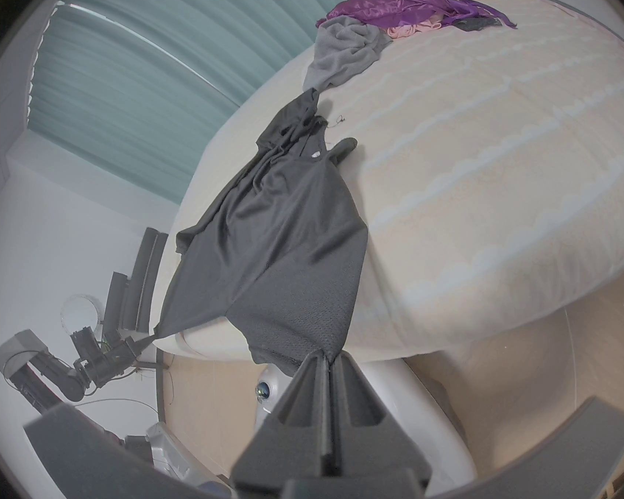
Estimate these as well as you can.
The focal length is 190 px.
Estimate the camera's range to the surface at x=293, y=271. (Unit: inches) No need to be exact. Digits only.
7

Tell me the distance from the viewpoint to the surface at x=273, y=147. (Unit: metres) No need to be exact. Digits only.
0.35

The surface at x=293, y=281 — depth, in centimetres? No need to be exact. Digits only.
18

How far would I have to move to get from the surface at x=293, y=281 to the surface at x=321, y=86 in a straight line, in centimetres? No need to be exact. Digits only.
40

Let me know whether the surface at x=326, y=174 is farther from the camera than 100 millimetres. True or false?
true

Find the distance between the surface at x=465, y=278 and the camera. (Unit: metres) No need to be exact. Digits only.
0.11

